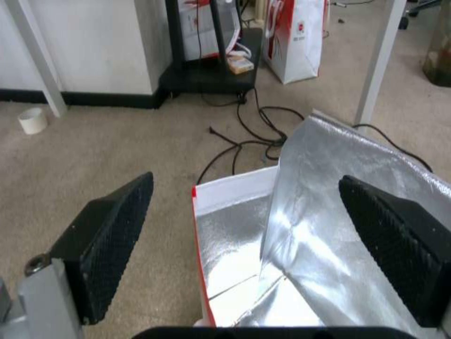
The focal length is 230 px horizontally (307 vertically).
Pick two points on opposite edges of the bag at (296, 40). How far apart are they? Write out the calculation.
Physical size ≈ 27.0 cm
Edges: (264, 37), (321, 43)
Size in pixels = sqrt((321 - 264)^2 + (43 - 37)^2) = 57 px
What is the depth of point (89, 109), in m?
1.006
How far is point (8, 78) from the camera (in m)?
1.035
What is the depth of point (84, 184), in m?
0.700
